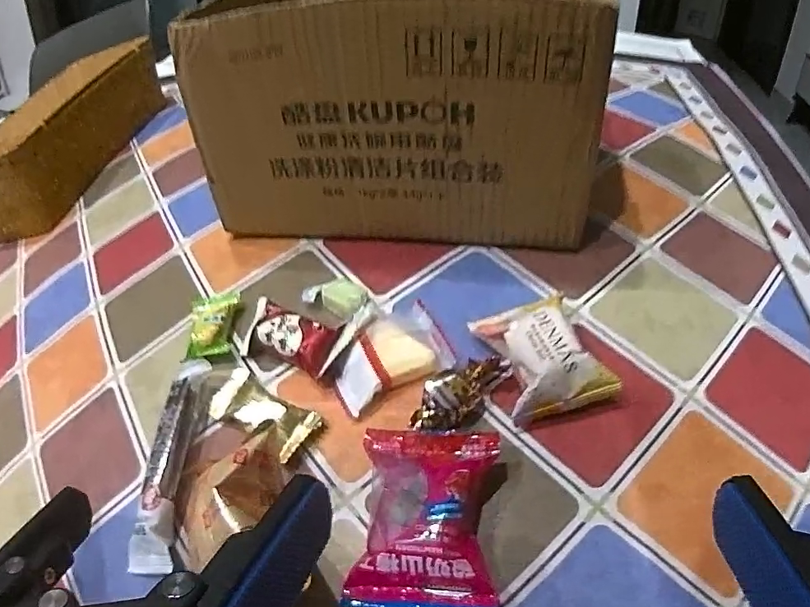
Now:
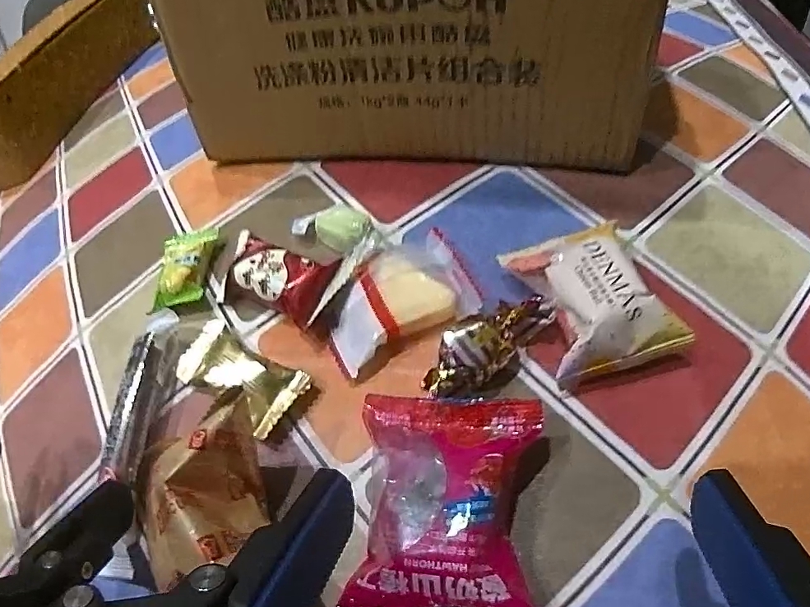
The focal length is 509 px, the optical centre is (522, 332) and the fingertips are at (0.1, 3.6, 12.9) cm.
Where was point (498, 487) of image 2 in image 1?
[466, 495]
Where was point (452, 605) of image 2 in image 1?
[432, 582]
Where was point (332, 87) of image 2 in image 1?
[335, 180]
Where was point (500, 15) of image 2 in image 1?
[470, 127]
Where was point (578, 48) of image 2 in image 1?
[532, 152]
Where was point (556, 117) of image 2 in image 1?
[515, 208]
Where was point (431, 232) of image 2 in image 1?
[415, 304]
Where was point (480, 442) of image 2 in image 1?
[452, 462]
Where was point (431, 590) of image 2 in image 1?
[415, 569]
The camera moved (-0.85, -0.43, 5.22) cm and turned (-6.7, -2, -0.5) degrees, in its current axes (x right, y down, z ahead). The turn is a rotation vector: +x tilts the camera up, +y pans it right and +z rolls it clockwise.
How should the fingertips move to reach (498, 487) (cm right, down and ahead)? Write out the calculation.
Match in image 1: (466, 495)
Lens distortion: small
Corrected for the turn = (466, 495) rotated by (6.7, 2, 0.5) degrees = (484, 431)
Disparity in y = 431 - 487 = -56 px
Pixels from centre = 431 - 332 = 99 px
Depth = (focal length · move down - pixels from centre · move ahead) / disparity = (509 · (-0.43) - 99 · 5.22) / (-56) = (-218.87 - 516.78) / (-56) = -735.65 / (-56) = 13.1 cm
Right of the camera = (x - centre x) · depth / focal length = (498 - 522) · 13.1 / 509 = -0.6 cm
Down from the camera = (y - centre y) · depth / focal length = (487 - 332) · 13.1 / 509 = 4.0 cm
From the fingertips = (right, down, depth) - fingertips = (-0.6, 4.0, 13.1) - (0.1, 3.6, 12.9) = (-0.7, 0.4, 0.2) cm
Would closing now pinch that exact spot? yes
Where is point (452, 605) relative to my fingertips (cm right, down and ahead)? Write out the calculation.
Match in image 1: (432, 582)
Lens distortion: noticeable, but triangulation still works here
Corrected for the turn = (432, 582) rotated by (6.7, 2, 0.5) degrees = (452, 510)
Disparity in y = 510 - 605 = -95 px
Pixels from centre = 510 - 332 = 178 px
Depth = (focal length · move down - pixels from centre · move ahead) / disparity = (509 · (-0.43) - 178 · 5.22) / (-95) = (-218.87 - 929.16) / (-95) = -1148.03 / (-95) = 12.1 cm
Right of the camera ≈ -1.9 cm
Down from the camera ≈ 7.3 cm
From the fingertips = (right, down, depth) - fingertips = (-1.9, 7.3, 12.1) - (0.1, 3.6, 12.9) = (-2.0, 3.7, -0.8) cm
Would closing now pinch that exact spot? no
